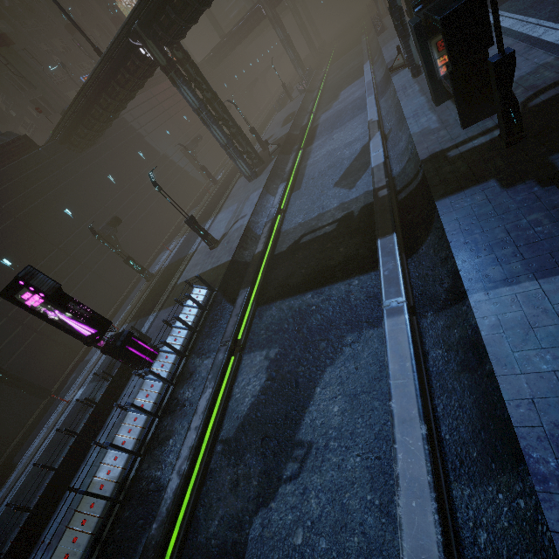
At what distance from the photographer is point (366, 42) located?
125 feet

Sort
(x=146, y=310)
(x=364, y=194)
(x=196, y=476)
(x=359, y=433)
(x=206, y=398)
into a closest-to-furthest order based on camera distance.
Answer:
(x=359, y=433) < (x=196, y=476) < (x=206, y=398) < (x=364, y=194) < (x=146, y=310)

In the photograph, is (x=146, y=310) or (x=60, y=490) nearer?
(x=60, y=490)

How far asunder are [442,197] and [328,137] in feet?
55.8

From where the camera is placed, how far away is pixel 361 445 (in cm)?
652

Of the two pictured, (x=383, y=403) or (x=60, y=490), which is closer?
(x=383, y=403)

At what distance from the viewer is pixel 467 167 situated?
897 centimetres

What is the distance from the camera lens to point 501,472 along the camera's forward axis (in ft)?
15.0

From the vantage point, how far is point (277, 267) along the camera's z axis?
46.4 ft

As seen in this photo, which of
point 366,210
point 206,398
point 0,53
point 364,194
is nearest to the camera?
point 206,398

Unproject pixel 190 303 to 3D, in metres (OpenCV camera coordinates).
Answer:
(-4.22, 1.14, 13.31)

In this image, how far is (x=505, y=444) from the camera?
4.60 meters

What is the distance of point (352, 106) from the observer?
81.2ft

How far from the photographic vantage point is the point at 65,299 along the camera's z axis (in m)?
9.62

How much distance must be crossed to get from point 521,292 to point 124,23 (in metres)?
23.5

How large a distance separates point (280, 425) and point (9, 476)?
52.5 ft

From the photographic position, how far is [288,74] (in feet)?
249

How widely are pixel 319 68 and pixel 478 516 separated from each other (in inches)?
2404

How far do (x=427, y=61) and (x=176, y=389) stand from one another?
55.5 feet

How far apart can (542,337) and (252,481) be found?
740 centimetres

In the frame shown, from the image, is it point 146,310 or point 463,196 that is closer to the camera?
point 463,196

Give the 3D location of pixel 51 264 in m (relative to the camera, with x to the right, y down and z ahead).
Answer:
(-17.26, -1.16, 21.12)

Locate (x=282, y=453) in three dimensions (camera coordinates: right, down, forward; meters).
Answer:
(0.08, 4.70, 7.53)
